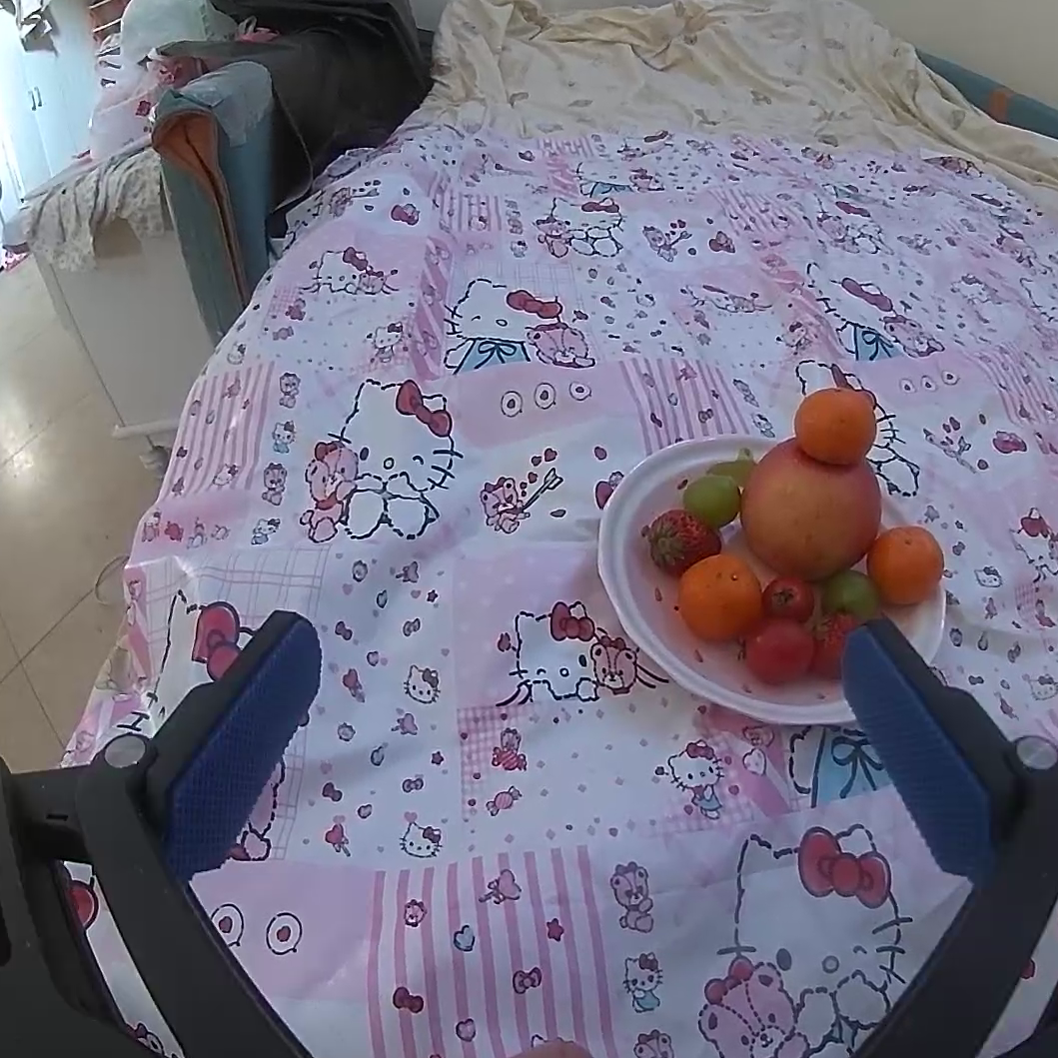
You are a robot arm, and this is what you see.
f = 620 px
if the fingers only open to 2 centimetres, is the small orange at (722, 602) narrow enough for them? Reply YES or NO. NO
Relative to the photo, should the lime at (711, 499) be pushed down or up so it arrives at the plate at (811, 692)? Down
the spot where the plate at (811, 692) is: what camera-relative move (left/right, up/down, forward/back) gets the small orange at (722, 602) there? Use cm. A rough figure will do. 5 centimetres right, 5 centimetres down, 1 centimetre back
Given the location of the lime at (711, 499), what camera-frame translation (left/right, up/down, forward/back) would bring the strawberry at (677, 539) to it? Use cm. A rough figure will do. 2 centimetres right, 2 centimetres up, 3 centimetres forward
